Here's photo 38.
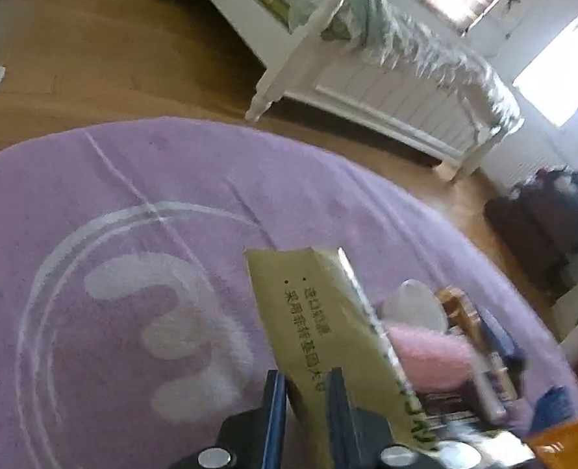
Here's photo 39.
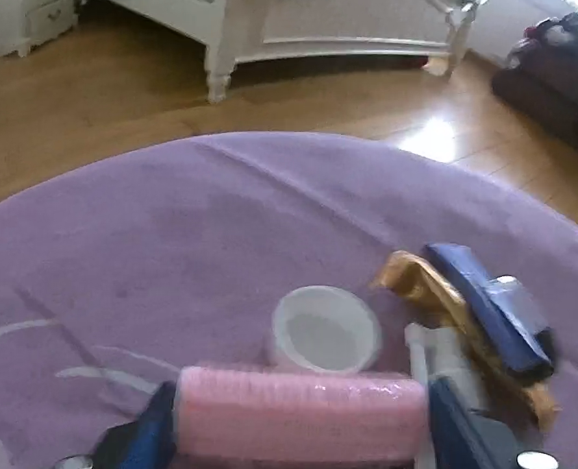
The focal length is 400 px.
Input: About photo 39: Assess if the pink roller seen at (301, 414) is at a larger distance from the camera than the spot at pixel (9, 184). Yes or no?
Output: no
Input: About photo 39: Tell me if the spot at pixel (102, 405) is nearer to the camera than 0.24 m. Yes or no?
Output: yes
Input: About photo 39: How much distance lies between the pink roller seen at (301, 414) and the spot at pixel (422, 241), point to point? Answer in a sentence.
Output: The distance separating the pink roller seen at (301, 414) and the spot at pixel (422, 241) is roughly 0.123 m.
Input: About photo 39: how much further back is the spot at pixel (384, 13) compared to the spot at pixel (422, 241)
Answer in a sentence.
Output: Relative to the camera, the spot at pixel (384, 13) is deeper than the spot at pixel (422, 241) by 1.545 m.
